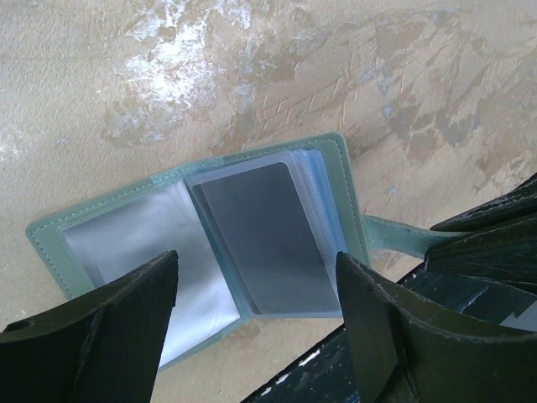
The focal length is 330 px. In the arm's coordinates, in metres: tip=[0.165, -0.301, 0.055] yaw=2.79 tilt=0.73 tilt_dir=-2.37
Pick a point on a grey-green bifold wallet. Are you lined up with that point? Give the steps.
Grey-green bifold wallet: pixel (256, 222)
Spot straight below the gripper: (243, 245)
Gap right in the picture ≈ 0.005 m
Gap up in the picture ≈ 0.013 m
Picture right, in the arm's axes = (cos(yaw), sin(yaw)) = (cos(2.79), sin(2.79)) = (-0.939, 0.344)
Picture up, in the arm's axes = (-sin(yaw), cos(yaw)) = (-0.344, -0.939)
Move = gap right * picture right + gap up * picture up = 0.005 * (-0.939, 0.344) + 0.013 * (-0.344, -0.939) = (-0.009, -0.010) m
Target = tip + move = (0.165, -0.301) + (-0.009, -0.010) = (0.156, -0.311) m
Length of the move = sqrt((-0.009)^2 + (-0.010)^2) = 0.013 m
Lined up (within 0.02 m)? 0.013 < 0.02, so yes
